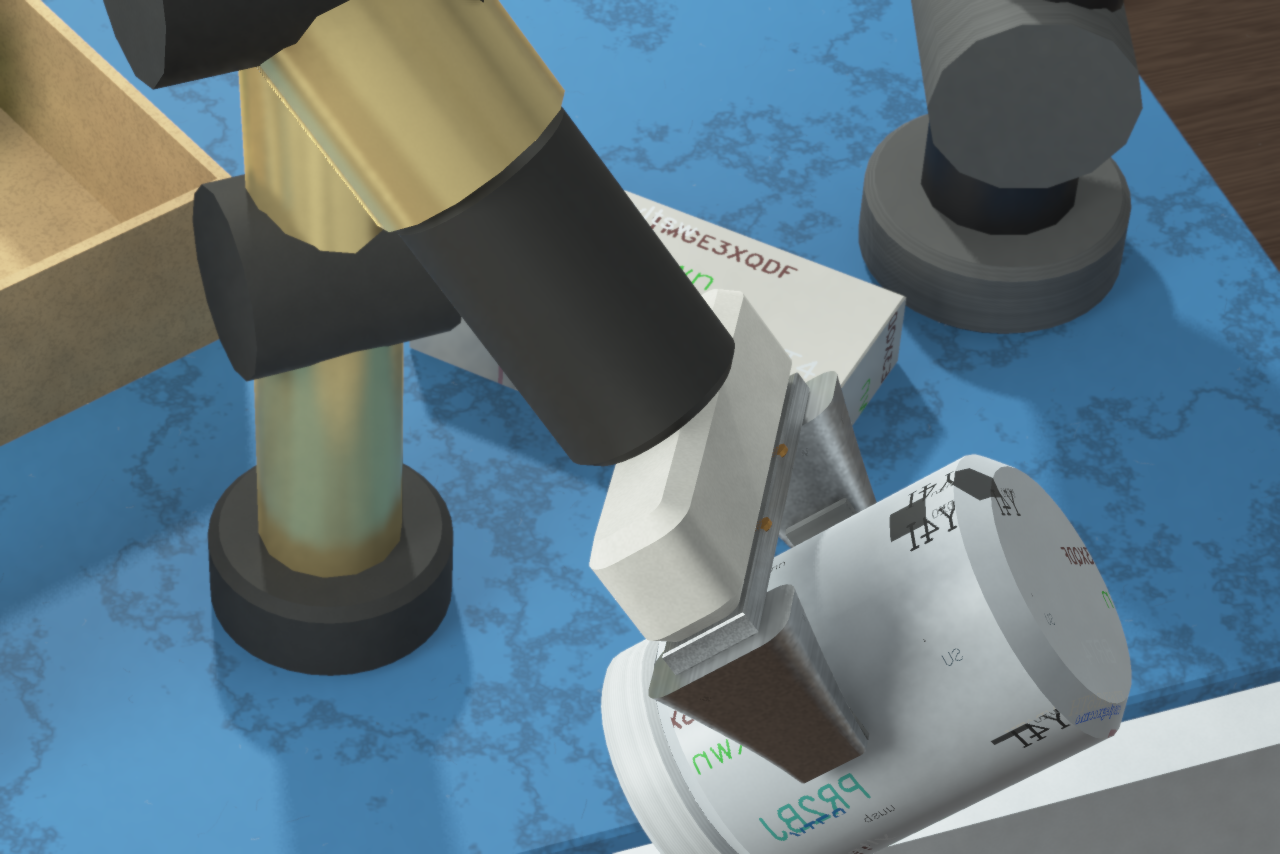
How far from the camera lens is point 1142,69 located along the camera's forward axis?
2872 mm

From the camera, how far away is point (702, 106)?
5.114 feet

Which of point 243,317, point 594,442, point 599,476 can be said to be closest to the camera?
point 594,442

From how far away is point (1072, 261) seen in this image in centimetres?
145.1

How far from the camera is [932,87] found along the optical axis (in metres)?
1.391

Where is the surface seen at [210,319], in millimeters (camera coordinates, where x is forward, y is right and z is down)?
(1436, -163, -41)

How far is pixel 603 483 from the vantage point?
140.1 cm

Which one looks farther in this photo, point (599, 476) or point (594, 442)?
point (599, 476)

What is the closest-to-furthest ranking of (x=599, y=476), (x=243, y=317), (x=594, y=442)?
(x=594, y=442) → (x=243, y=317) → (x=599, y=476)

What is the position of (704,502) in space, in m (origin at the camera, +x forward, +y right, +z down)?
(0.813, 0.014, 0.016)

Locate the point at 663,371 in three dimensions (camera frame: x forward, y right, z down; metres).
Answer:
(0.827, 0.005, -0.012)

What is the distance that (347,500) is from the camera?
1.288 m

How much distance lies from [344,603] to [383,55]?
0.531 meters

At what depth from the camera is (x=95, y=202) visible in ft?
4.901

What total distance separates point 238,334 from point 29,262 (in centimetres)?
26.2

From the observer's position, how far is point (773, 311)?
4.662ft

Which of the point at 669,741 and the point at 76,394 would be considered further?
the point at 76,394

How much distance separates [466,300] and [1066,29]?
1.939ft

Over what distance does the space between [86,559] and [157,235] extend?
0.402 ft

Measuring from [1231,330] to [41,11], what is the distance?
0.478m

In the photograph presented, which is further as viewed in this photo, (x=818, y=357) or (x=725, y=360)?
(x=818, y=357)

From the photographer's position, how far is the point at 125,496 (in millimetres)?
1384

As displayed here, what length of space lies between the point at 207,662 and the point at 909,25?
1.503 ft
